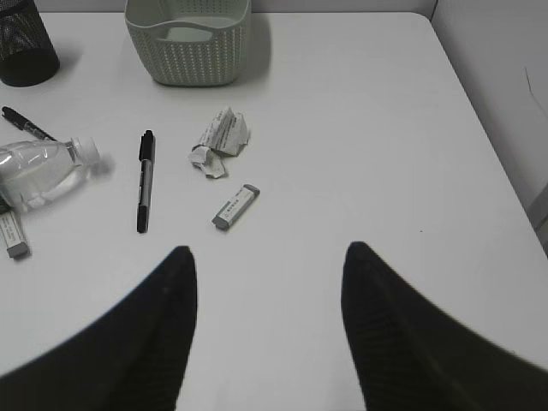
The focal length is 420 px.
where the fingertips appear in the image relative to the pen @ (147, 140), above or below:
below
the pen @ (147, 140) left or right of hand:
left
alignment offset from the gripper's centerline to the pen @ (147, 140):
left 5.3 inches and down 2.9 inches
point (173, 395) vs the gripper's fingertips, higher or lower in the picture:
lower
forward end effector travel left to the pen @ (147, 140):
14.2 inches
